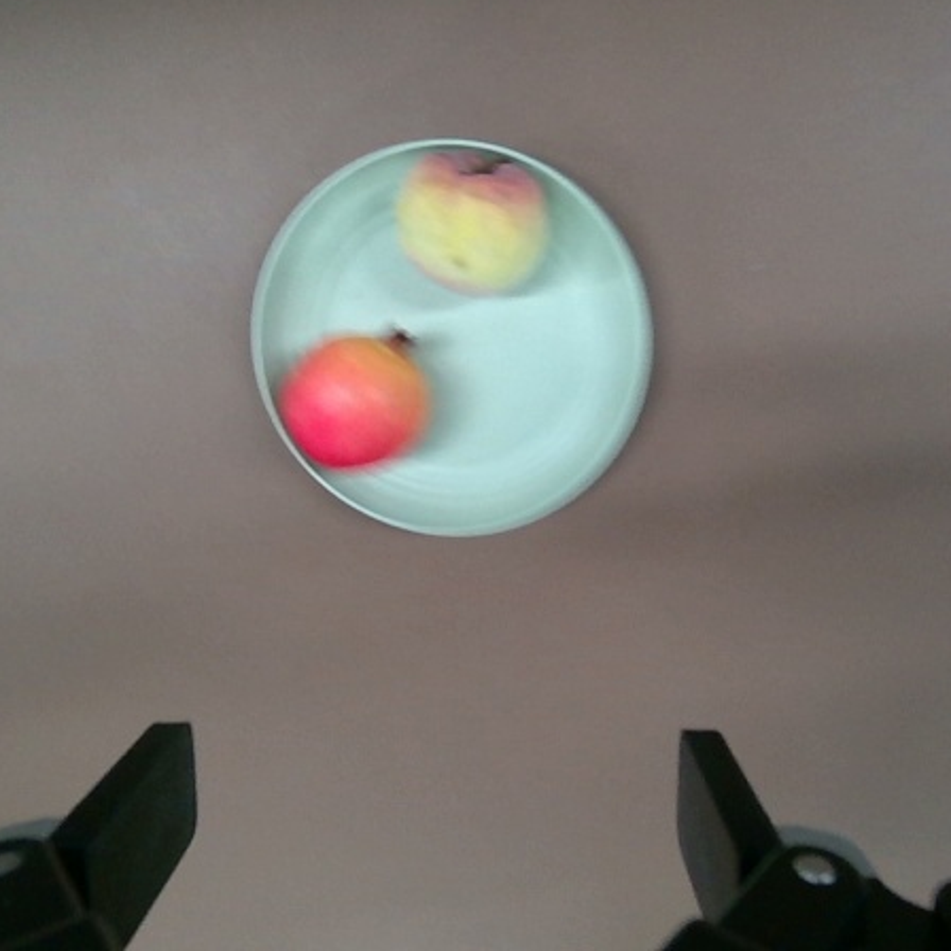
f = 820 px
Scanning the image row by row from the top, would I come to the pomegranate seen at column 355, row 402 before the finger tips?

yes

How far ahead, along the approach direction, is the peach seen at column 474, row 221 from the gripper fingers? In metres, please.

0.267 m

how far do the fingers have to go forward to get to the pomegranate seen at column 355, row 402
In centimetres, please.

27.3 cm

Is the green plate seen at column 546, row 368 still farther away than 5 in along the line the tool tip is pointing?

yes

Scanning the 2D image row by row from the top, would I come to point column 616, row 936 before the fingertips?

no

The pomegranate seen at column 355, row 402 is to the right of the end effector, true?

no

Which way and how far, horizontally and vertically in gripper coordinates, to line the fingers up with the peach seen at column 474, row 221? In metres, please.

right: 0.002 m, then up: 0.142 m

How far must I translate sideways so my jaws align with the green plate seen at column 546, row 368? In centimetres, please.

right: 4.3 cm

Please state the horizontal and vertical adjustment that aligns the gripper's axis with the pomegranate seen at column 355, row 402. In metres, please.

left: 0.061 m, then up: 0.051 m

